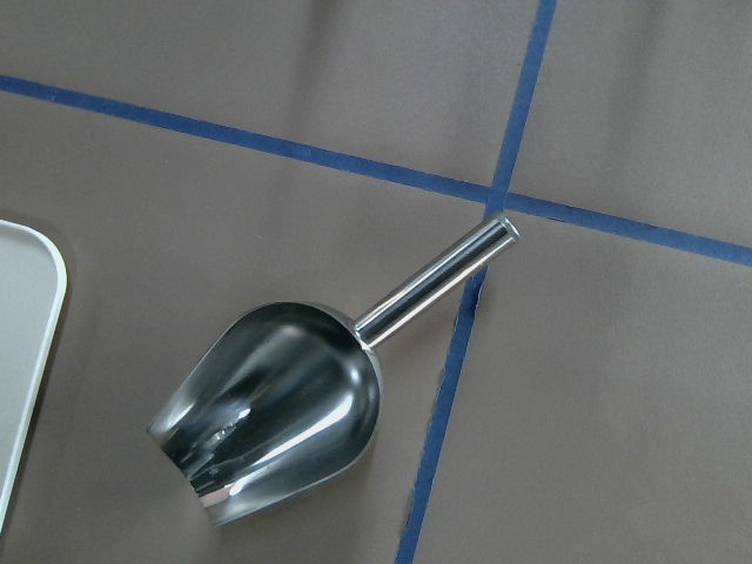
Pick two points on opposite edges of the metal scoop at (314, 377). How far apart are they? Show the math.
Actual span ≈ 22.9 cm
Edges: (183, 473), (516, 232)
Span in pixels = √((516 − 183)² + (473 − 232)²) = 411 px
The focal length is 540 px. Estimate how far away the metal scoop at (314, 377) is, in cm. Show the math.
Depth = focal length × actual span ÷ span in pixels = 540 × 22.9 ÷ 411 = 30.1 cm
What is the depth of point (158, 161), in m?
0.340
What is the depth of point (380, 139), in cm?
32.9
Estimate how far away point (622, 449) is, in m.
0.310
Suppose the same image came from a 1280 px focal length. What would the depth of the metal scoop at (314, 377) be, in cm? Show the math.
Depth = focal length × actual span ÷ span in pixels = 1280 × 22.9 ÷ 411 = 71.3 cm
